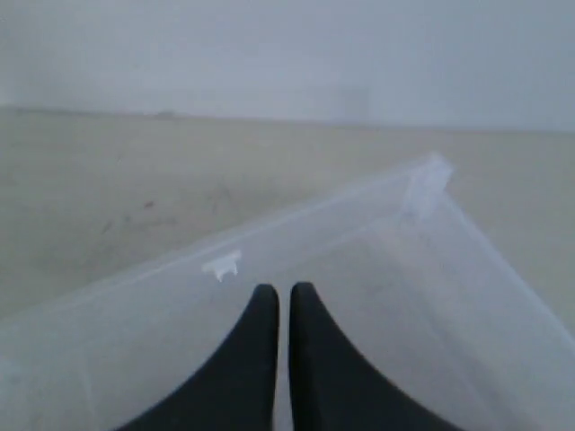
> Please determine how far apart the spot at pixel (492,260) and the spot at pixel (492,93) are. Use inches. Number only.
6.1
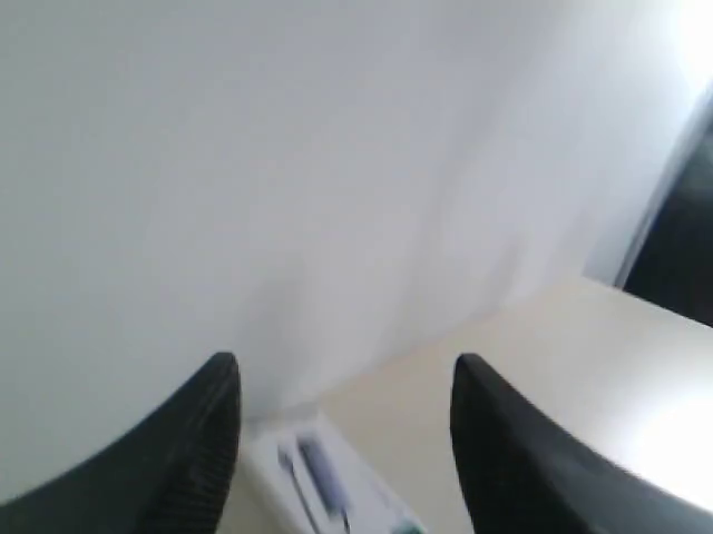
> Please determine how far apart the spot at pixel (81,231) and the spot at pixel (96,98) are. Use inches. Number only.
3.7
